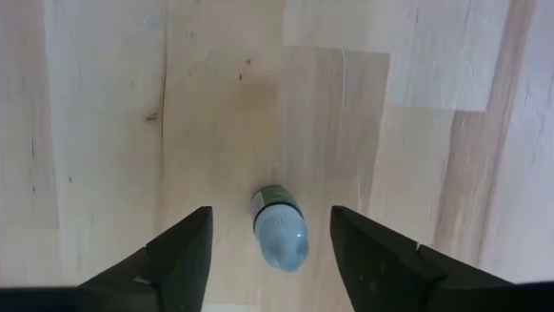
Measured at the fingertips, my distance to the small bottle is 1.3 centimetres.
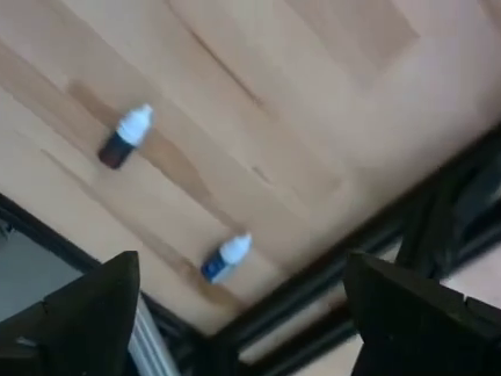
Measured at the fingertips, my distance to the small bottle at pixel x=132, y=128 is 16.1 centimetres.
